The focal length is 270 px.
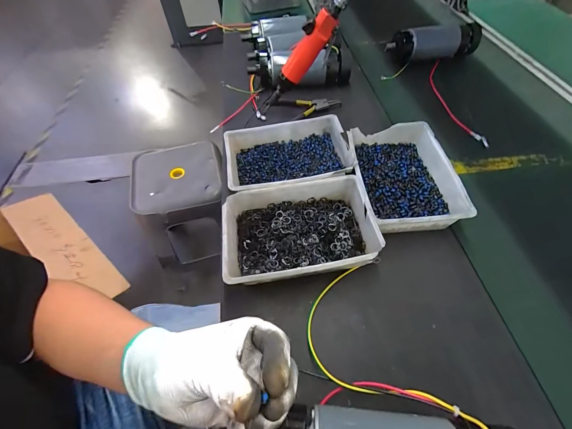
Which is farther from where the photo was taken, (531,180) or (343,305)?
(531,180)

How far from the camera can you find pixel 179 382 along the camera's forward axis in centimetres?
19.8

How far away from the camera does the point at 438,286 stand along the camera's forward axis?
1.212ft

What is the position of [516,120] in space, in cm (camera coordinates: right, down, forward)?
(50.2, -20.6, 59.5)

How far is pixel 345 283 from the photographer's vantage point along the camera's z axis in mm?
371

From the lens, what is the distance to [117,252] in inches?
55.99

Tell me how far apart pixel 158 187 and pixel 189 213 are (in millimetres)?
133

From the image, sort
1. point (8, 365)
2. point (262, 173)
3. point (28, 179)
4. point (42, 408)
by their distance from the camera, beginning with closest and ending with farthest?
point (8, 365), point (42, 408), point (262, 173), point (28, 179)

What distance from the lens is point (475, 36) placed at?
699 millimetres

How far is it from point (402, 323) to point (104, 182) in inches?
67.62

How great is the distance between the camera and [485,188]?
48.8cm

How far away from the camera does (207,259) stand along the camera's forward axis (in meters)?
1.036

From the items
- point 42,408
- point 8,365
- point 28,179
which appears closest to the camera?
point 8,365

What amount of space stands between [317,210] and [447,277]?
202mm

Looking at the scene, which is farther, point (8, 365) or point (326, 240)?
point (326, 240)

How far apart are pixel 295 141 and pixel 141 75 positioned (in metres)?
2.456

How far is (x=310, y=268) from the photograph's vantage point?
329 mm

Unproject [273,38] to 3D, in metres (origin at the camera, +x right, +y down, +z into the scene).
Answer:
(-0.030, -0.433, 0.671)

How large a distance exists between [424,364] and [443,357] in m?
0.024

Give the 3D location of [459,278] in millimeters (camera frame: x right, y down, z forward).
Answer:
(236, 87, 373)

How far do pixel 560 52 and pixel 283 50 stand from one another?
1.157 meters

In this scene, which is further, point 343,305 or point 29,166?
point 29,166

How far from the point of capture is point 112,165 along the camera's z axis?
160.2 cm
